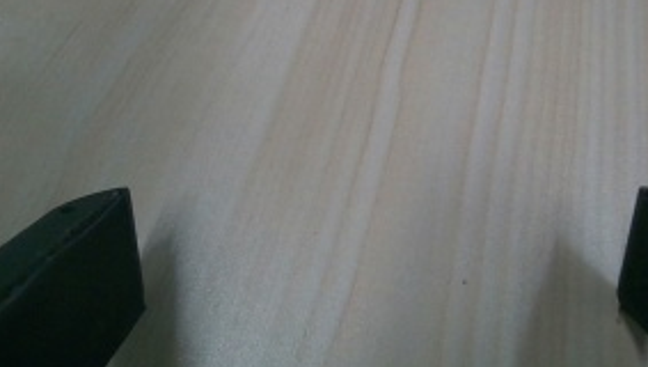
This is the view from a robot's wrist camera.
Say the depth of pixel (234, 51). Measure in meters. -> Its depth is about 0.126 m.
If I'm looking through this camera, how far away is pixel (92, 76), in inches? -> It's about 4.8 in away.
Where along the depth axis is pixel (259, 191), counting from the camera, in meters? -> 0.109 m from the camera.
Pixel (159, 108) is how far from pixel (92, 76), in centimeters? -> Best guess: 2.0 cm.
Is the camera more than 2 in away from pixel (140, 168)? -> Yep.
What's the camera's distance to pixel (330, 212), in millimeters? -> 107 mm, roughly.
